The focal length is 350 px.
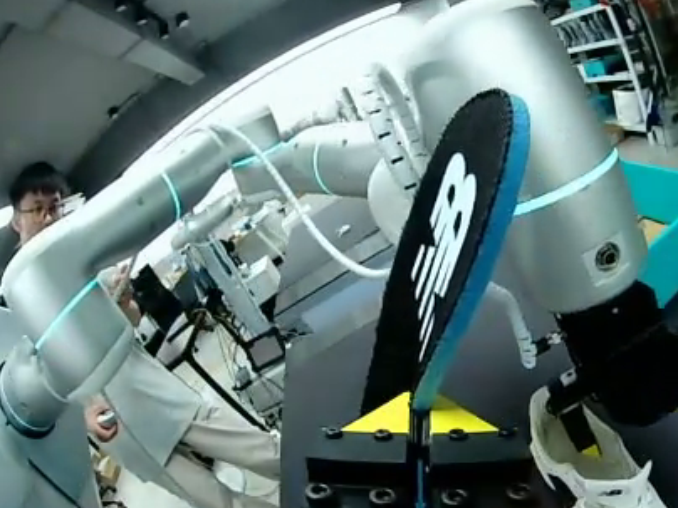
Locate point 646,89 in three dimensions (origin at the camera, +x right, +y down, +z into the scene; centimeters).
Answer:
(262.3, -156.5, 199.5)

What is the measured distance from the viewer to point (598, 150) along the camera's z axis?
0.471 feet

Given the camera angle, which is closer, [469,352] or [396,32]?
[469,352]

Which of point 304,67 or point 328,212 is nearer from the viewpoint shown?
point 328,212

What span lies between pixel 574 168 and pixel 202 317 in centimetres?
224.7

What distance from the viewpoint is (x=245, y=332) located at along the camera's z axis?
219.0 centimetres

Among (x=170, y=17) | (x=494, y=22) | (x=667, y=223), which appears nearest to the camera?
(x=494, y=22)

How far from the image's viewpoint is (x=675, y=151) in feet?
6.113

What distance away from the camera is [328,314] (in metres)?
1.231

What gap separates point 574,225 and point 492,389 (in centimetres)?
42.9

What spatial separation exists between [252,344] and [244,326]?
0.573ft

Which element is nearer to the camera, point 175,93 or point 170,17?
point 170,17

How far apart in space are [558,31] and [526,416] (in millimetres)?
3935

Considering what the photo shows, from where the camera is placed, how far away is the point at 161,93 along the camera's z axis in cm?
418.5

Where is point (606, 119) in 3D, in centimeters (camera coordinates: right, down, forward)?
(268.7, -147.6, 270.4)

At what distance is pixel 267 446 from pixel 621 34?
12.270ft

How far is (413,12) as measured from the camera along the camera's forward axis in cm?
408.4

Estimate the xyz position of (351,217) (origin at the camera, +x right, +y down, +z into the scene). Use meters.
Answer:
(0.067, -0.202, 1.940)

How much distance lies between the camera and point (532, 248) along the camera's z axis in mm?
175

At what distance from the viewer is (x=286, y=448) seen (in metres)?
0.657

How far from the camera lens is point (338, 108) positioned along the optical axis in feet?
5.094

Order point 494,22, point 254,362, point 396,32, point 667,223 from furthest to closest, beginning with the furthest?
1. point 396,32
2. point 254,362
3. point 667,223
4. point 494,22

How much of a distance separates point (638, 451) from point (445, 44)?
0.464m
